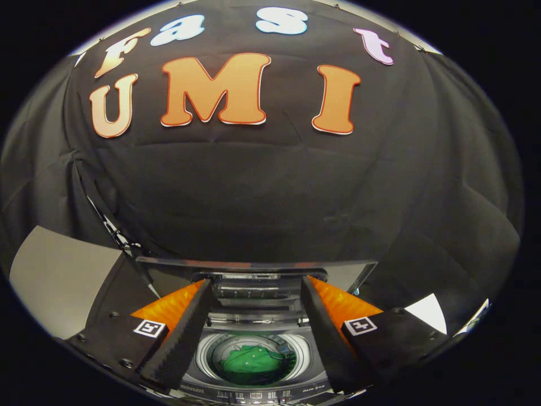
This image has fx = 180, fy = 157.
**What depth would a depth sensor at the camera report for pixel (x=271, y=284)?
[a] 0.195 metres [b] 0.428 metres**
a

**Say which is nearer to the lens: pixel (x=214, y=108) or pixel (x=108, y=233).
[a] pixel (x=214, y=108) [b] pixel (x=108, y=233)**
a

**Can you tell how far pixel (x=155, y=285) is from the camera?
[a] 0.224 metres [b] 0.467 metres**
a

**Need to know the nearer one: pixel (x=140, y=246) or pixel (x=350, y=230).
[a] pixel (x=140, y=246) [b] pixel (x=350, y=230)**
b

**Does the gap between the lens and pixel (x=298, y=173) exceed 0.3 metres?
[a] Yes [b] No**
a

**Calculate the distance from pixel (x=298, y=173) to pixel (x=155, y=285).
[a] 0.082 metres [b] 0.308 metres [c] 0.596 metres [d] 0.159 metres**
c

